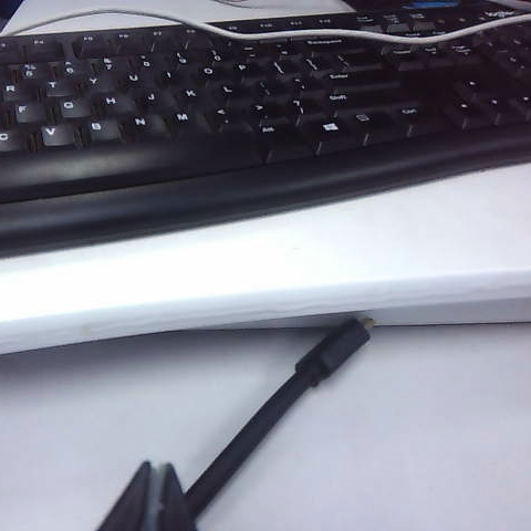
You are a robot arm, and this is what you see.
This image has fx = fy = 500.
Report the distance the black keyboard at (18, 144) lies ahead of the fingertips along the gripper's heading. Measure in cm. 13.2 centimeters.
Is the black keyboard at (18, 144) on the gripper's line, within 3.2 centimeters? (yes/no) No.
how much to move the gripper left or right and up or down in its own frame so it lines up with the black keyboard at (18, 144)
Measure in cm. Left: 6.6 centimeters, then up: 2.5 centimeters.
